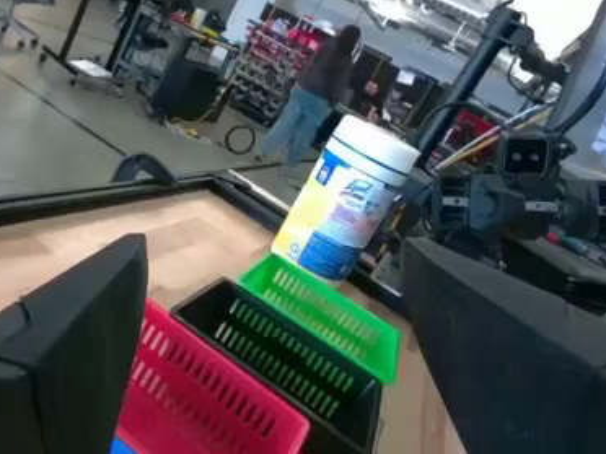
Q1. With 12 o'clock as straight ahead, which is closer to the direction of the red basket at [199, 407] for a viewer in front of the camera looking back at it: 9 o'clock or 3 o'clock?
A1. 3 o'clock

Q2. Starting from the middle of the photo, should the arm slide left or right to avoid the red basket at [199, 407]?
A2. Right

